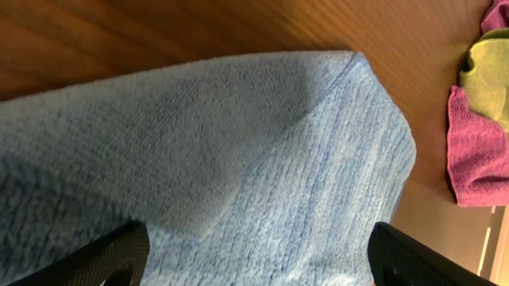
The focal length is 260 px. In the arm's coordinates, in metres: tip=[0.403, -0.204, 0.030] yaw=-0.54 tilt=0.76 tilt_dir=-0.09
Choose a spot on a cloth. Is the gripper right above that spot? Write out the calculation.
Cloth: at (244, 150)
Spot straight below the gripper: (208, 207)
Error right in the image: about 0.021 m
Error up in the image: about 0.025 m
Image right, in the arm's axes = (cos(yaw), sin(yaw)) = (cos(-0.54), sin(-0.54)) = (0.858, -0.514)
Image up, in the arm's axes = (-sin(yaw), cos(yaw)) = (0.514, 0.858)
Move = error right * image right + error up * image up = 0.021 * (0.858, -0.514) + 0.025 * (0.514, 0.858) = (0.031, 0.011) m
New position = tip + move = (0.403, -0.204) + (0.031, 0.011) = (0.434, -0.193) m
Length of the move = sqrt(0.031^2 + 0.011^2) = 0.033 m
Lined up (within 0.02 m)? 0.033 >= 0.02, so no
